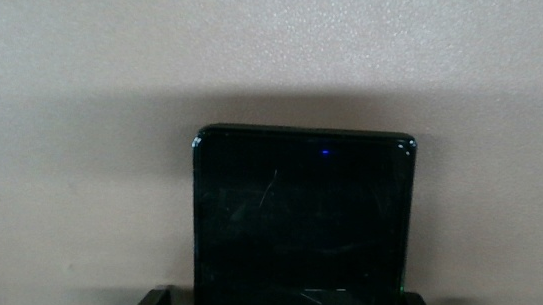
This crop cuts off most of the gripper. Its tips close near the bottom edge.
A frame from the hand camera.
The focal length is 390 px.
Question: The gripper should point straight at the long slim black phone @ column 304, row 230. How far must it move in each in-plane direction? (in inches)
Answer: 0.3 inches right / 1.7 inches up.

